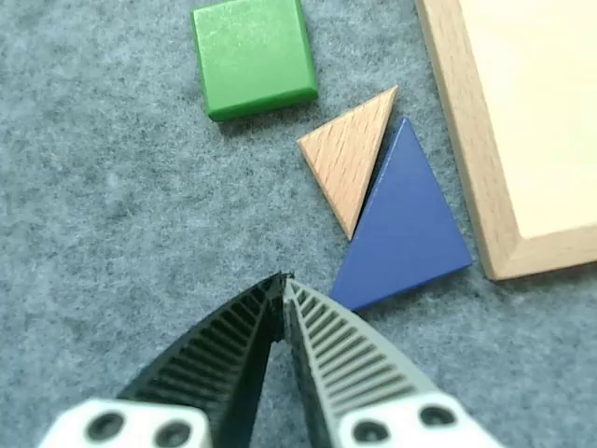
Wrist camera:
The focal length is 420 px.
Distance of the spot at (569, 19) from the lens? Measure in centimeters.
Approximately 12 centimeters.

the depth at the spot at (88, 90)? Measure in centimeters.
14 centimeters from the camera.

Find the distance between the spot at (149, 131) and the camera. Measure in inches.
About 6 inches from the camera.

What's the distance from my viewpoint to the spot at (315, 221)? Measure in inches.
Somewhere near 5 inches.

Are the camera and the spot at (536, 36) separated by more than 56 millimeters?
Yes.

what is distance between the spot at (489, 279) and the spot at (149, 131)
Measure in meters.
It comes to 0.12 meters.

